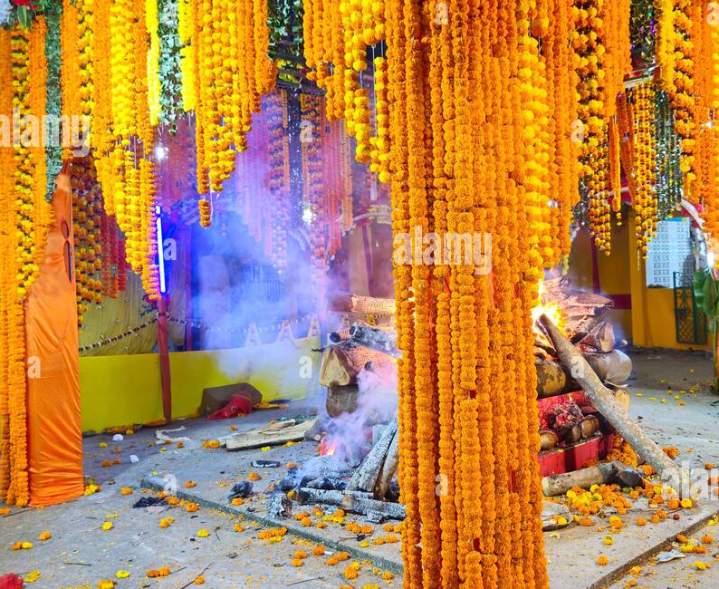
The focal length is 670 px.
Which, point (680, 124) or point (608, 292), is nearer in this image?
point (680, 124)

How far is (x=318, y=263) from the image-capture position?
14704 millimetres

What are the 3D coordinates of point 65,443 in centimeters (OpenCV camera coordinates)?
(-321, 165, 794)

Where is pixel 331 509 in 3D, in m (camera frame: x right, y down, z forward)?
(-0.24, 2.07, 6.57)

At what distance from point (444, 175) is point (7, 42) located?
6.55 metres

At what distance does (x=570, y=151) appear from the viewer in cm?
394

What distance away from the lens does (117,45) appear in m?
6.63

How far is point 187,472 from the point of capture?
8468mm

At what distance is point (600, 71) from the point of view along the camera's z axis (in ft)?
14.1

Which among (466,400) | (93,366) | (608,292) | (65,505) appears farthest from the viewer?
(608,292)

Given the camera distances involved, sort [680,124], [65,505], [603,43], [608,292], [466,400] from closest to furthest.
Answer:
[466,400] → [603,43] → [680,124] → [65,505] → [608,292]

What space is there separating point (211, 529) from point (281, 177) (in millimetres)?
7745

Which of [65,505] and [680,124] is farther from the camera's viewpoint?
[65,505]

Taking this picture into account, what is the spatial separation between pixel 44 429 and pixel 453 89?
6.34 meters

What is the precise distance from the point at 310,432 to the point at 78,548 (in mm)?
3956

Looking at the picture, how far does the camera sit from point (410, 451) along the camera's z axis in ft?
12.1

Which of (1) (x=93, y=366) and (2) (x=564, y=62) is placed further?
(1) (x=93, y=366)

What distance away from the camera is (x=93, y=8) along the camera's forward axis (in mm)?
6979

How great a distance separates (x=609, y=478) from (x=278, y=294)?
442 inches

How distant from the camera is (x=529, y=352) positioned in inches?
146

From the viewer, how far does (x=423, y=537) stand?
3594 mm

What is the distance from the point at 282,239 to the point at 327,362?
19.6 ft

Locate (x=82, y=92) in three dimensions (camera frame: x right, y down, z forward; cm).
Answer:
(-289, -214, 758)
